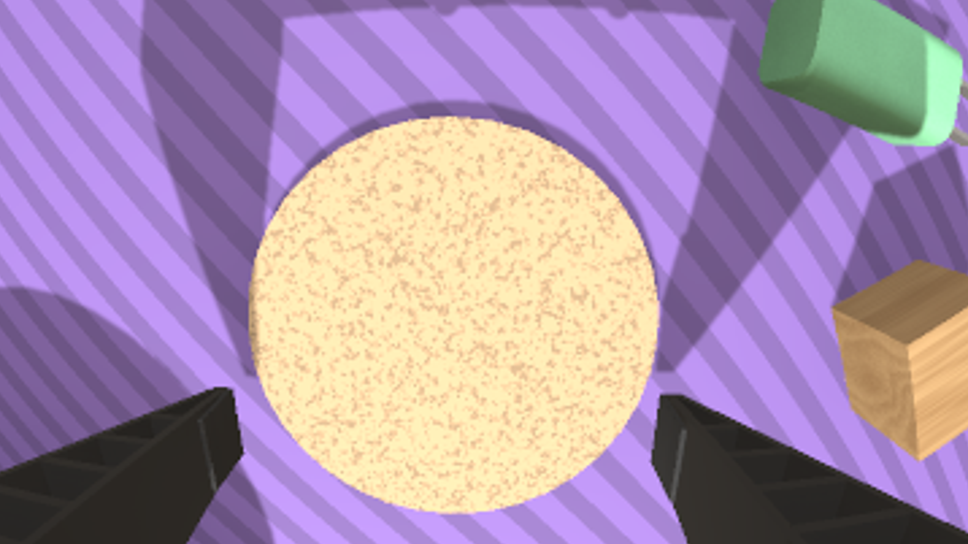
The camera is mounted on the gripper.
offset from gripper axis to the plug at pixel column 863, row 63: right 88 millimeters, up 83 millimeters
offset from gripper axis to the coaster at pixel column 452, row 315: right 2 millimeters, up 23 millimeters
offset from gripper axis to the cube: right 109 millimeters, up 22 millimeters
